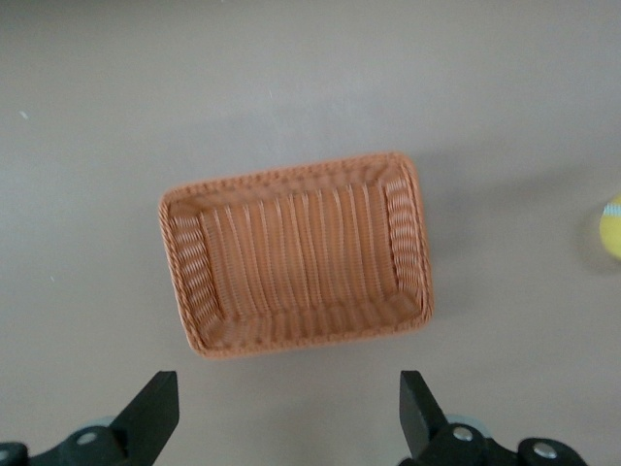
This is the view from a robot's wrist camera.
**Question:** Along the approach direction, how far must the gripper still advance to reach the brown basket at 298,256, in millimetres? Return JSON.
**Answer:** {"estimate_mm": 395}

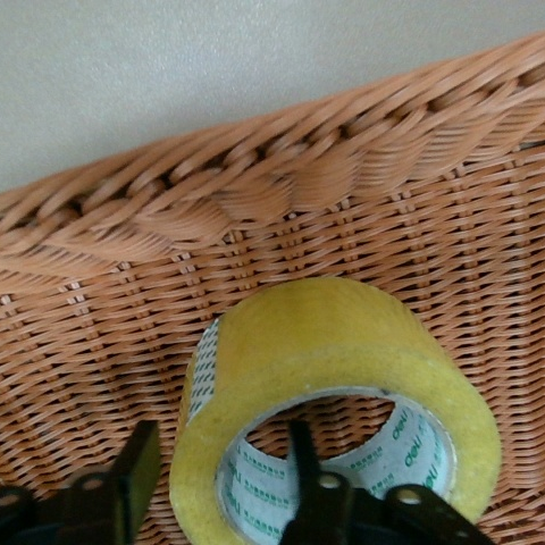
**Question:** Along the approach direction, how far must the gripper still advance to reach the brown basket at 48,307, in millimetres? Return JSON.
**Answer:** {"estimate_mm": 12}

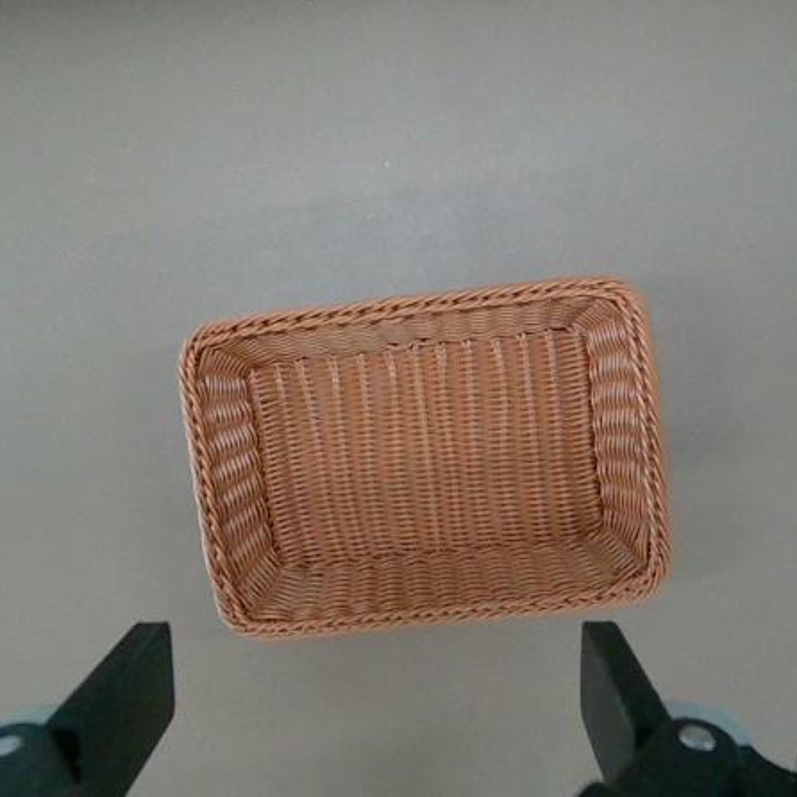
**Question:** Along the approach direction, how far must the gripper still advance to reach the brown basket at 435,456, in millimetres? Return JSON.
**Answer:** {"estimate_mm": 399}

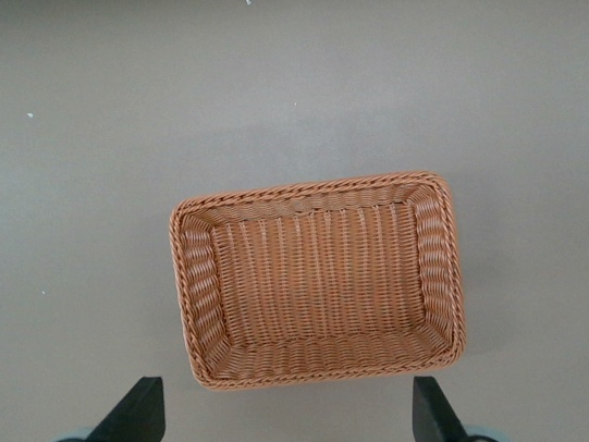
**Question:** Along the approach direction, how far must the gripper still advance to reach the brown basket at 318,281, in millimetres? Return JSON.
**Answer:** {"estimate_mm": 404}

